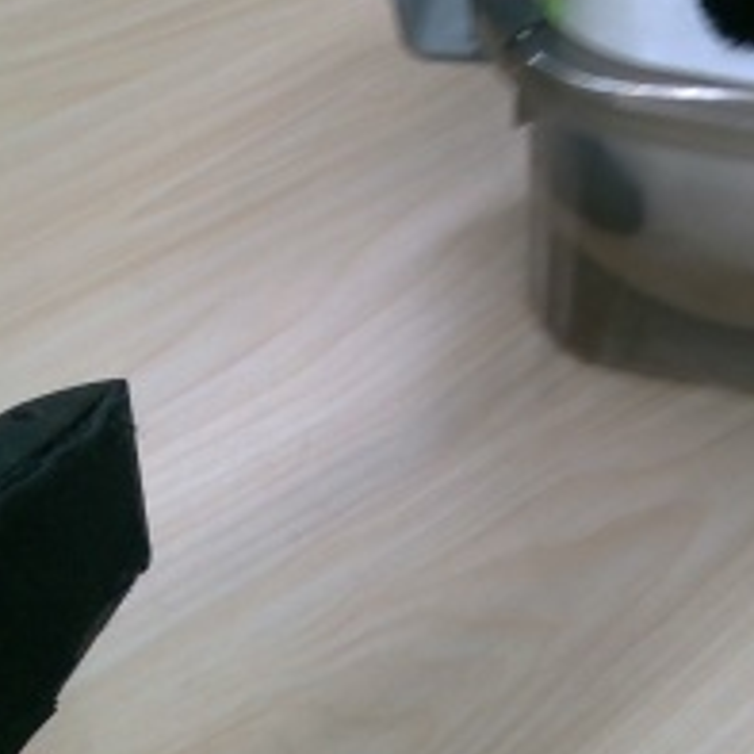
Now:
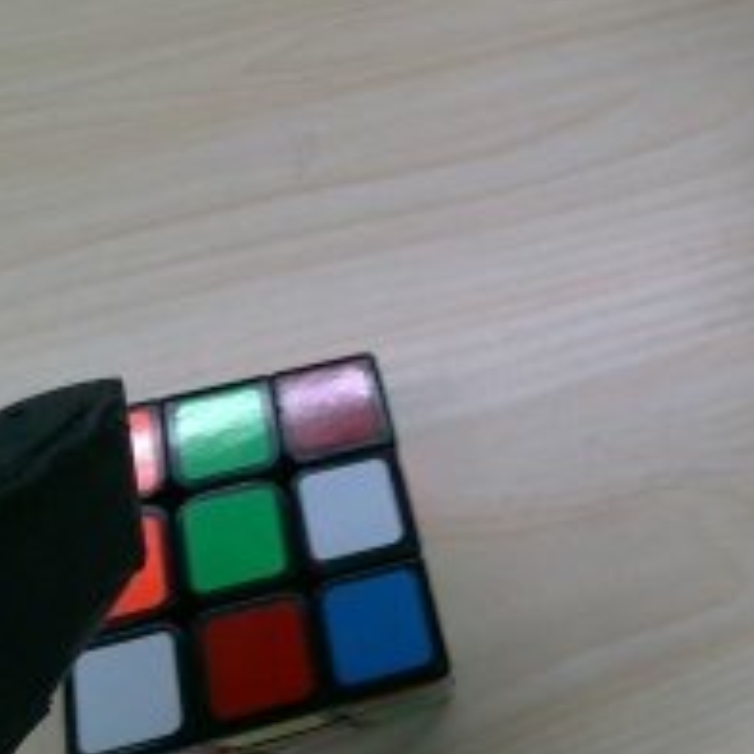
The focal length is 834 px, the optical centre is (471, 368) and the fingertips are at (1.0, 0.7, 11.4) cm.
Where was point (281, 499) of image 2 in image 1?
out of view
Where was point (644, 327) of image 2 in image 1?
[234, 553]
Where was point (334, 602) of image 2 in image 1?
out of view
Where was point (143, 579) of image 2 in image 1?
out of view
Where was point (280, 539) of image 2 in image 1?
out of view
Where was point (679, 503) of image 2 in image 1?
[269, 727]
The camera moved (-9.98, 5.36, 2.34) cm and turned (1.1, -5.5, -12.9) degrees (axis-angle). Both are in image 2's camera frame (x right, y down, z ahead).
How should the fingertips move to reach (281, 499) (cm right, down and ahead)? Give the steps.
In image 1: out of view, so can't triangulate
Depth by eye ≈ 13.4 cm
Right of the camera = (x - centre x) · depth / focal length = (281 - 471) · 13.4 / 834 = -3.1 cm
Down from the camera = (y - centre y) · depth / focal length = (499 - 368) · 13.4 / 834 = 2.1 cm
Offset = (right, down, depth) - fingertips = (-3.1, 2.1, 13.4) - (1.0, 0.7, 11.4) = (-4.1, 1.4, 2.0) cm
Would closing now pinch that exact spot? no
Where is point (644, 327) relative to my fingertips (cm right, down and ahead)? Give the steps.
In image 1: (234, 553)
Lens distortion: small
With the camera's turn undone = (234, 553) rotated by (-1.1, 5.5, 12.9) degrees = (281, 517)
Shift in x = 281 - 644 = -363 px
Pixels from centre = 281 - 471 = -190 px
Depth = (focal length · move right - pixels from centre · move ahead) / shift = (834 · (-9.98) - (-190) · 2.34) / (-363) = (-8323.32 - (-444.6)) / (-363) = -7878.72 / (-363) = 21.7 cm
Right of the camera = (x - centre x) · depth / focal length = (644 - 471) · 21.7 / 834 = 4.5 cm
Down from the camera = (y - centre y) · depth / focal length = (327 - 368) · 21.7 / 834 = -1.1 cm
Offset = (right, down, depth) - fingertips = (4.5, -1.1, 21.7) - (1.0, 0.7, 11.4) = (3.5, -1.8, 10.3) cm
Would closing now pinch that exact spot? no
